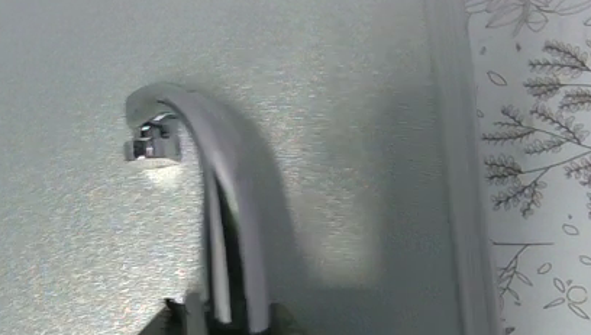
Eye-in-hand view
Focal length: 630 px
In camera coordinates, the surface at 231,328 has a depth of 13.0 cm.
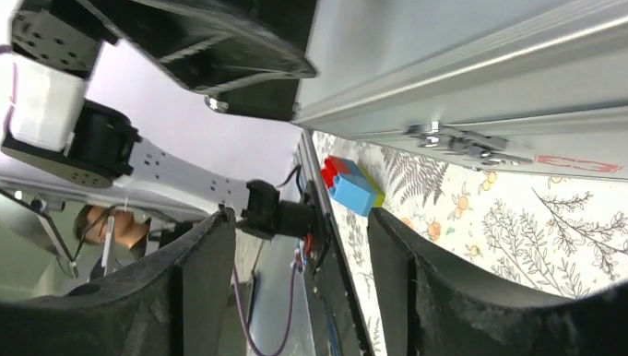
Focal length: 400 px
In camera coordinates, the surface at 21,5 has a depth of 25.5 cm.
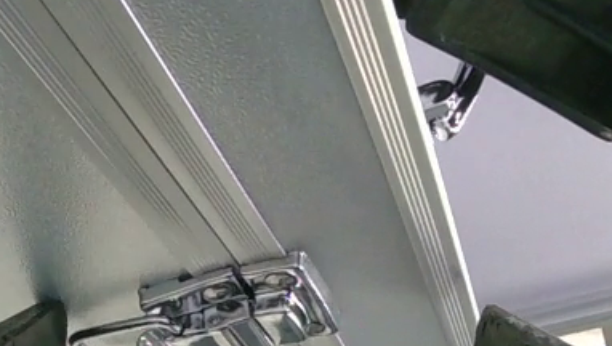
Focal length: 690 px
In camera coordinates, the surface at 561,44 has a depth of 22.0 cm.
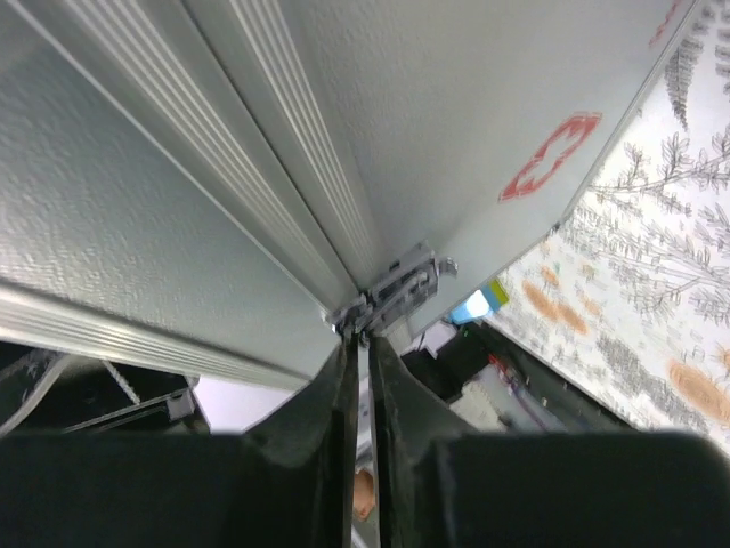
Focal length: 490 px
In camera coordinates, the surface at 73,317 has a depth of 6.8 cm.
